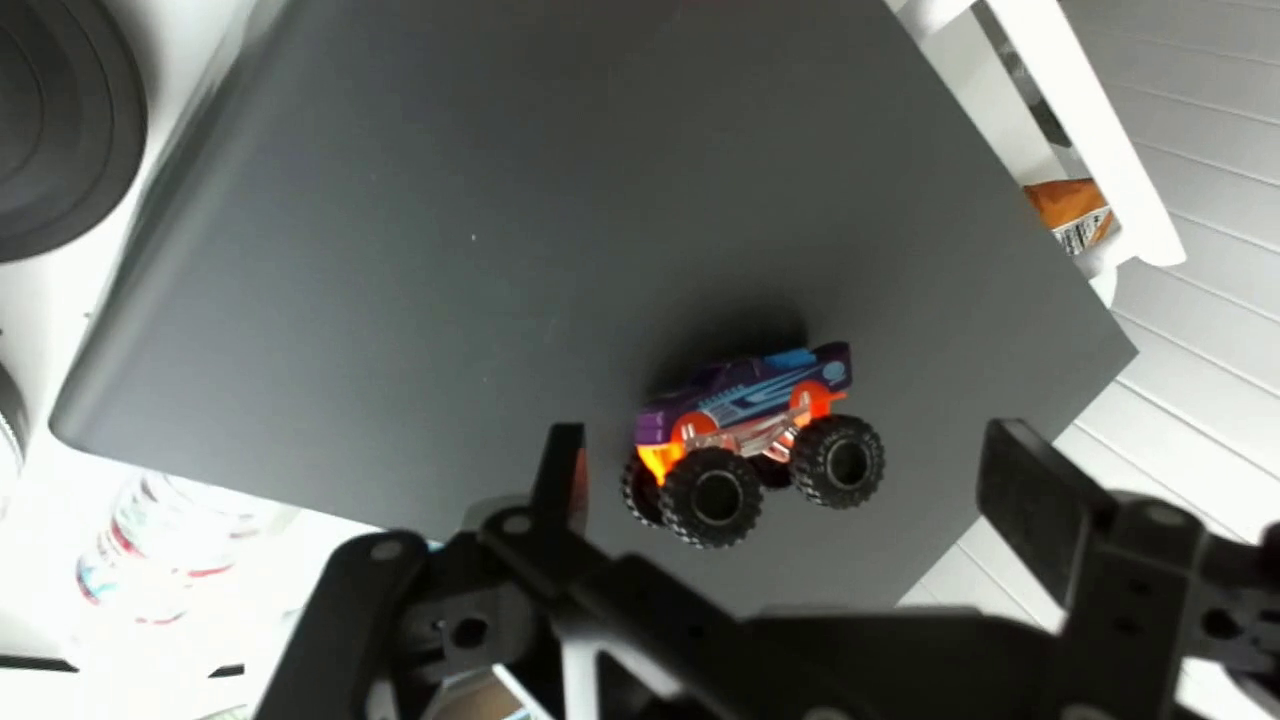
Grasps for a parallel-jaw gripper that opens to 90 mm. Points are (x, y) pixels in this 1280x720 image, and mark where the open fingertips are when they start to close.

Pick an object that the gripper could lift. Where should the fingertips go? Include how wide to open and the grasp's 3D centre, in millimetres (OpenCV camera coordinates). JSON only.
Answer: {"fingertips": [[614, 481], [862, 396]], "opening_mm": 82, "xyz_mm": [29, 21, 216]}

